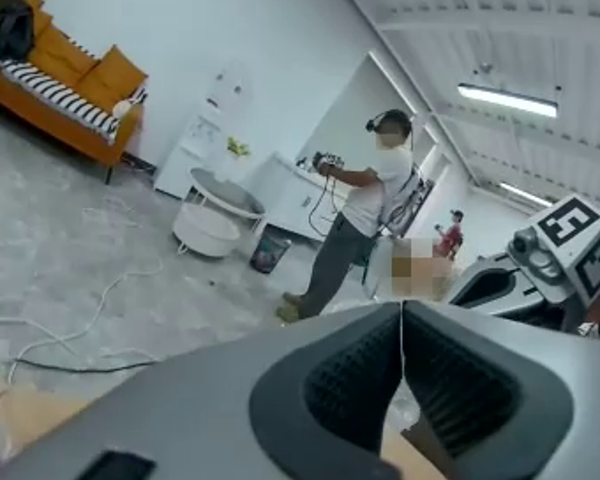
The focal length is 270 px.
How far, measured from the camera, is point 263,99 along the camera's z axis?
2615 mm

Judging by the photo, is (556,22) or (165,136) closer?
(556,22)

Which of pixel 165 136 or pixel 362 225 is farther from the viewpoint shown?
pixel 165 136

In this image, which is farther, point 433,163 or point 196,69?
point 433,163

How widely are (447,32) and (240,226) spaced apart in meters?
3.023

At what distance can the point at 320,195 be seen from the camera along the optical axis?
2981 mm

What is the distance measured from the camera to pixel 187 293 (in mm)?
1570

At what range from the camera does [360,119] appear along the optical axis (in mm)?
3343

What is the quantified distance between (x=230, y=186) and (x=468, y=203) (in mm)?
4073

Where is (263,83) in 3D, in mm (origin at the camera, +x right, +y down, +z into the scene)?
(-457, -1539, 2519)

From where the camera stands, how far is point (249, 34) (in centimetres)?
219.2

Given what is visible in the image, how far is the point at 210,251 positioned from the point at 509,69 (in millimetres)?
3244

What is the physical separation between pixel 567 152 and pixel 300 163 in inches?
134.44

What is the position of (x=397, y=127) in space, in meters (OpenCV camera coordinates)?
(0.515, -0.617, 1.311)

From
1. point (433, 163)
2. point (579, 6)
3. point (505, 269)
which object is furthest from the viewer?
point (433, 163)

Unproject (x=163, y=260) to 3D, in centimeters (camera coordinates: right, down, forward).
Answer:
(-82.7, 14.1, 169.2)

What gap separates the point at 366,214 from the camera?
58.47 inches

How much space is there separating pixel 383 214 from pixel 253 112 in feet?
6.299

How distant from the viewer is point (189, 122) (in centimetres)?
223.7

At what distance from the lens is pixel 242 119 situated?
2642mm

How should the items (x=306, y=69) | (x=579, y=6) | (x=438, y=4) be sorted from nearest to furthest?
(x=579, y=6), (x=438, y=4), (x=306, y=69)

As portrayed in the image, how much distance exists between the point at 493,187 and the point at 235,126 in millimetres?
4274

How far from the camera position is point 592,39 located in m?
0.686
